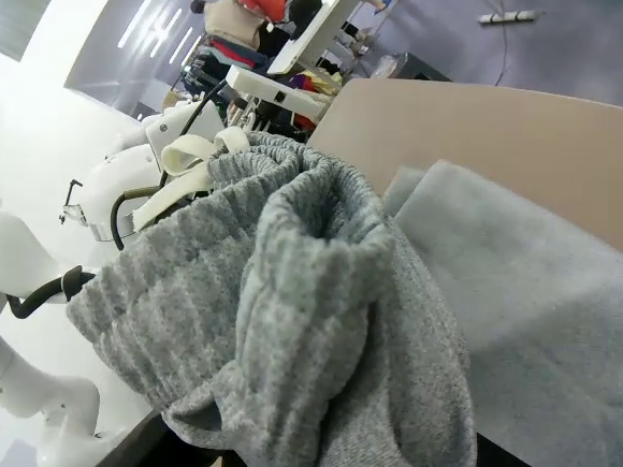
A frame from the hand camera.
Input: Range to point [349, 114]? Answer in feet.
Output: 1.9
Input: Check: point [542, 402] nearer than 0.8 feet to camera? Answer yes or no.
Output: yes
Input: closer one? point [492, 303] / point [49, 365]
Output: point [492, 303]
